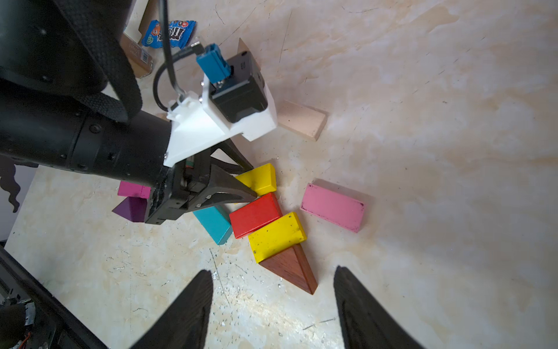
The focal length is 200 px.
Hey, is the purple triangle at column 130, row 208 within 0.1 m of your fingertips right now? No
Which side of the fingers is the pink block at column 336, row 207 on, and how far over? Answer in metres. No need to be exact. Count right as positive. 0.06
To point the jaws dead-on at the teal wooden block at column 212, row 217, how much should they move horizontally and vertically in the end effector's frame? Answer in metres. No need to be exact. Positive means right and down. -0.08, 0.08
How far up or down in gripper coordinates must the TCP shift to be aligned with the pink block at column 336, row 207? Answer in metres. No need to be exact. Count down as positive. 0.04
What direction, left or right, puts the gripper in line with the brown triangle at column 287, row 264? right
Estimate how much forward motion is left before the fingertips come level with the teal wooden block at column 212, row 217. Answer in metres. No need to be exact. 0.14
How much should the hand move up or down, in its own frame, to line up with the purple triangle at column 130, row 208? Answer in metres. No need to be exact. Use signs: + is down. 0.10
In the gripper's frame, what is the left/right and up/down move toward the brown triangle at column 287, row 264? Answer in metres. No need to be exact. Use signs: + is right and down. 0.01, 0.08
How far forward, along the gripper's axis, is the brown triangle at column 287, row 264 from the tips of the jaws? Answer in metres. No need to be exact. 0.07
